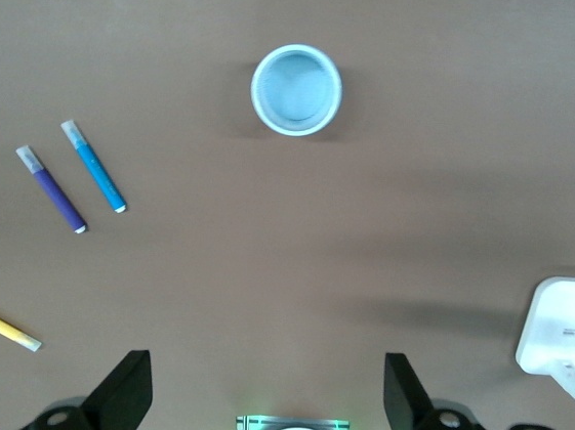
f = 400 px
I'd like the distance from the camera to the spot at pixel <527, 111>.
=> 49.6 centimeters
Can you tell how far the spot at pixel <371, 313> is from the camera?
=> 60.4 centimeters
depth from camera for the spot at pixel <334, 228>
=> 55.9 centimeters
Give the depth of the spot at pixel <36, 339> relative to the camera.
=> 63.9 centimeters
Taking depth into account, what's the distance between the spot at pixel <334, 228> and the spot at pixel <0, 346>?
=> 57.1 centimeters
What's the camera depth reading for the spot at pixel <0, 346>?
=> 64.7 centimeters
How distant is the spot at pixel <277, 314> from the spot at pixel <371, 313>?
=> 14.5 centimeters
